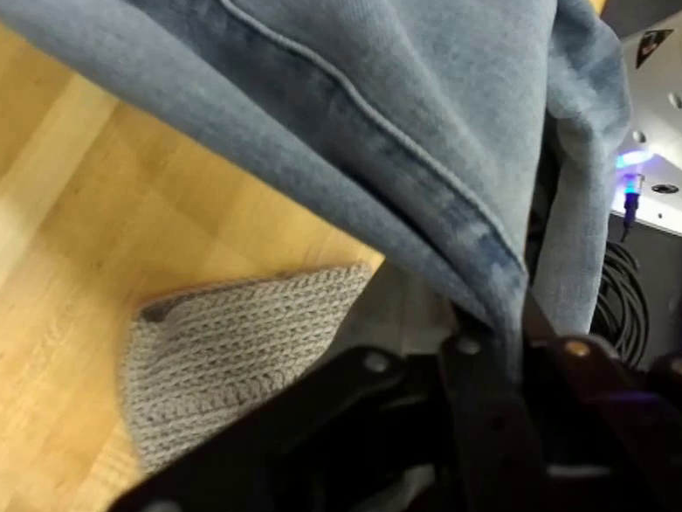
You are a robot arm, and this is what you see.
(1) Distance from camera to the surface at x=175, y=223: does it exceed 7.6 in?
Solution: Yes
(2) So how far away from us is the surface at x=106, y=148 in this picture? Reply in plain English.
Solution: Around 13.9 in.
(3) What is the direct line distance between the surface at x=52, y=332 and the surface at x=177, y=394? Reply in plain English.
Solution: Straight line: 2.7 in.
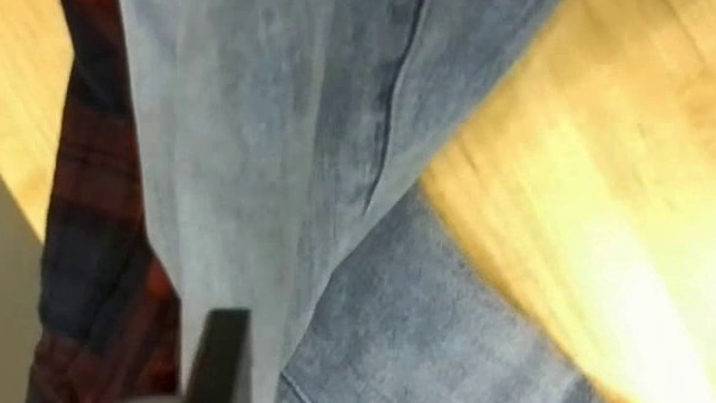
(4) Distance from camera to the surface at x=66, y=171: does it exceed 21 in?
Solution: No
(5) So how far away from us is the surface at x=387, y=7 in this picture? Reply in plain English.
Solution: Around 9.0 in.
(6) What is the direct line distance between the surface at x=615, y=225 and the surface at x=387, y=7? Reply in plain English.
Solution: Straight line: 4.4 in.
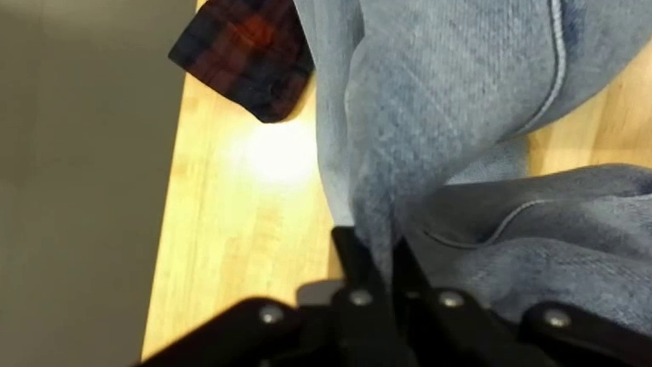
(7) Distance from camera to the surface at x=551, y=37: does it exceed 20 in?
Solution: No
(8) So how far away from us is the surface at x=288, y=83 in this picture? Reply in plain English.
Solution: Around 20.5 in.
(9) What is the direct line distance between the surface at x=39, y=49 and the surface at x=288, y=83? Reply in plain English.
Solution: Straight line: 70.2 in.
